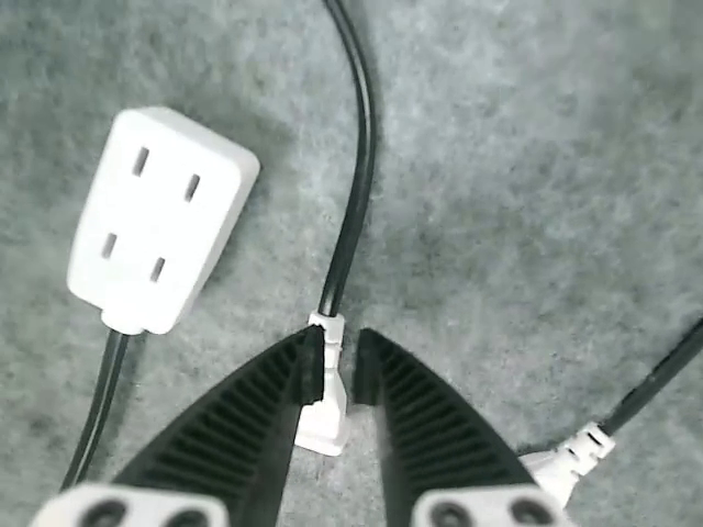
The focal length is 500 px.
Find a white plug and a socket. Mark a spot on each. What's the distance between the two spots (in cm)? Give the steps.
White plug: at (322, 426), depth ≈ 15.1 cm
Socket: at (155, 219), depth ≈ 12.3 cm
Offset across the image ≈ 7.3 cm
Depth offset = 15.1 - 12.3 = 2.8 cm
Straight-line distance = √(offset across the image² + depth offset²) = √(7.3² + 2.8²) = 7.8 cm
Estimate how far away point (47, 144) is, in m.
0.137
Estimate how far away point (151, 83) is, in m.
0.131
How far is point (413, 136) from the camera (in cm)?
13.3
